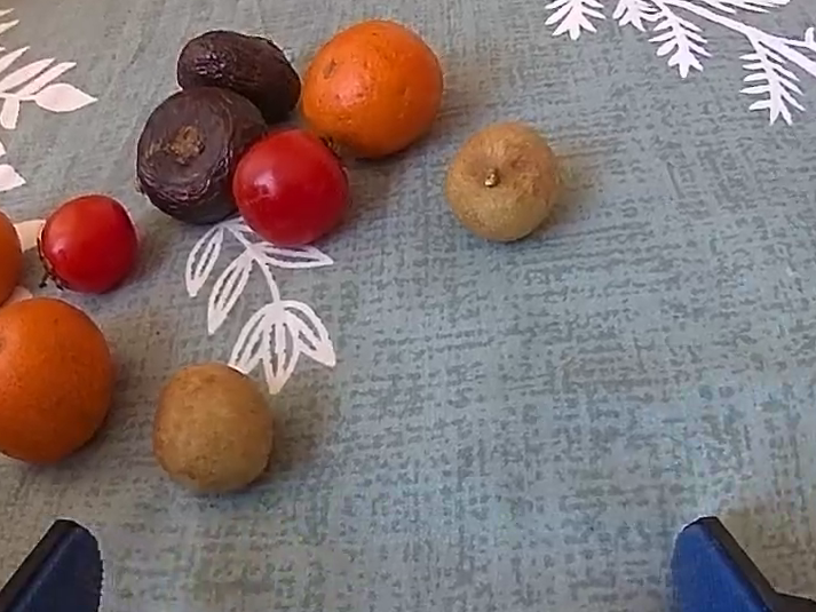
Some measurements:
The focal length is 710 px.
farther of the brown fruit seen at <213, 424> and the red tomato seen at <288, 181>	The red tomato
the red tomato seen at <288, 181> width across	29 mm
the brown fruit seen at <213, 424> width	24 mm
